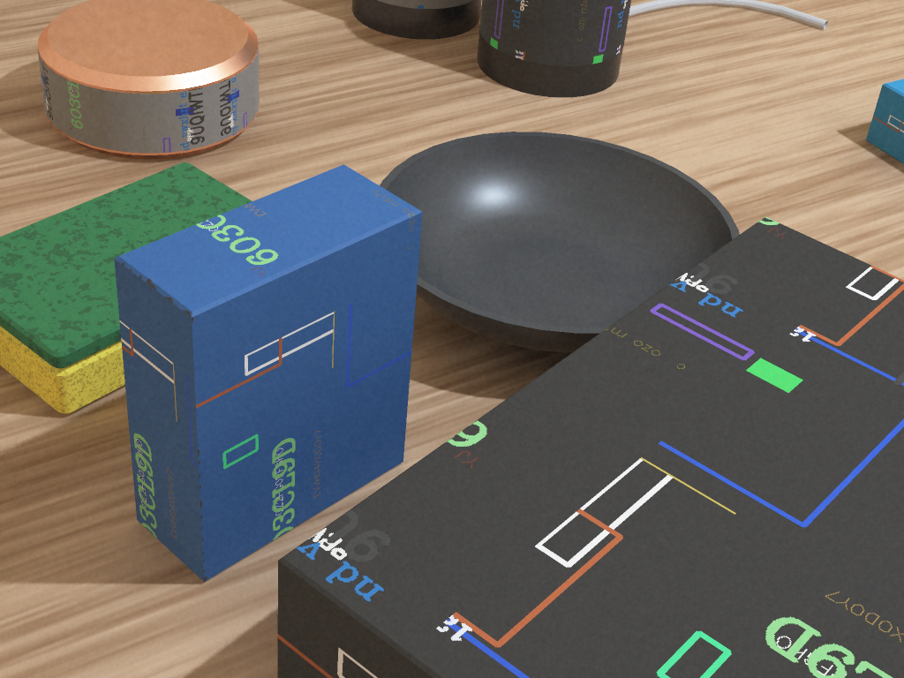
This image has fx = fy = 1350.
does the spot at pixel 412,398 sit further than 21 centimetres away from the lens
(A) No
(B) Yes
Answer:
B
From where this photo was taken, how far away is the spot at pixel 355,558?
(A) 111.1 centimetres
(B) 56.4 centimetres
(C) 14.6 centimetres
(D) 28.7 centimetres
Answer:
D
Looking at this photo, what's the depth of the bowl near 552,233?
(A) 49.2 centimetres
(B) 92.1 centimetres
Answer:
A
The can near 149,76 is less than 100 centimetres from camera, true?
(A) Yes
(B) No
Answer:
A
